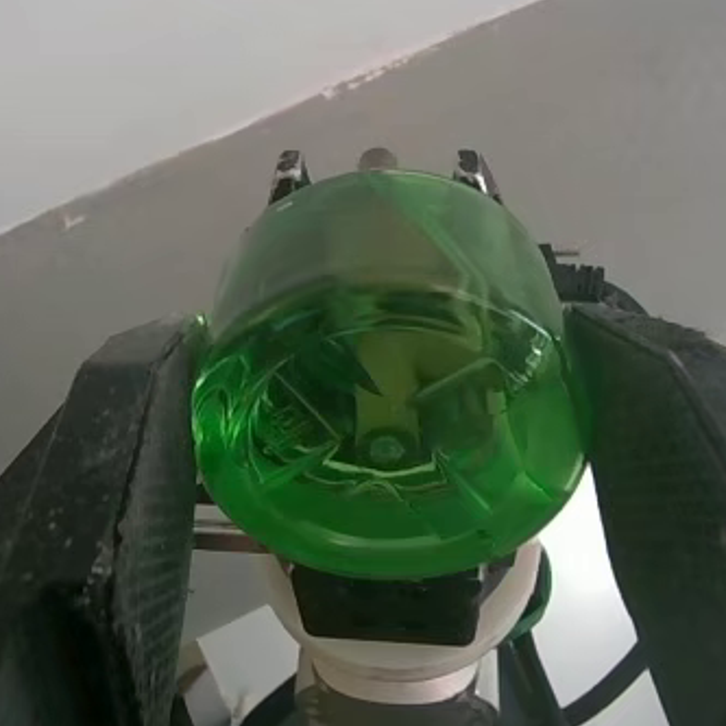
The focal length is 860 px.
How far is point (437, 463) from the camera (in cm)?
10.0
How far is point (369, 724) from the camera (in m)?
0.248
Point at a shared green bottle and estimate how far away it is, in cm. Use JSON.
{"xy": [389, 417], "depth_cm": 9.8}
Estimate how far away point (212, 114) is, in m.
0.679
